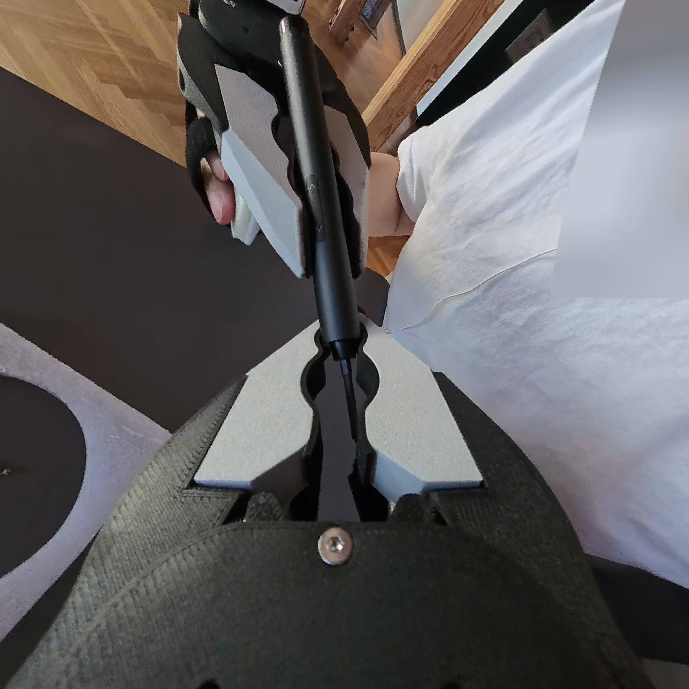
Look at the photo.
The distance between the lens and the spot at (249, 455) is 7.0 cm.
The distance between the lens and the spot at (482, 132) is 25.1 cm.
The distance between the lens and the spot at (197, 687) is 3.7 cm.
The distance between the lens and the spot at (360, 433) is 7.5 cm.
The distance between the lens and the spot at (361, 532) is 5.2 cm.
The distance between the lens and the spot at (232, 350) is 21.1 cm.
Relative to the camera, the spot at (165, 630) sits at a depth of 4.1 cm.
